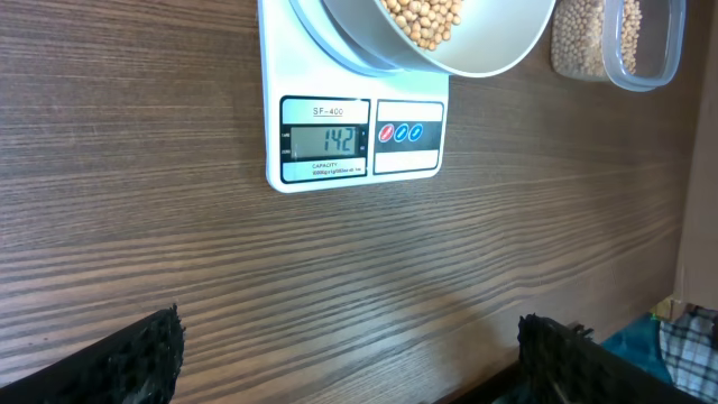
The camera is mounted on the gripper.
width of the display at pixel 318,140?
The estimated width of the display at pixel 318,140 is 19 millimeters.
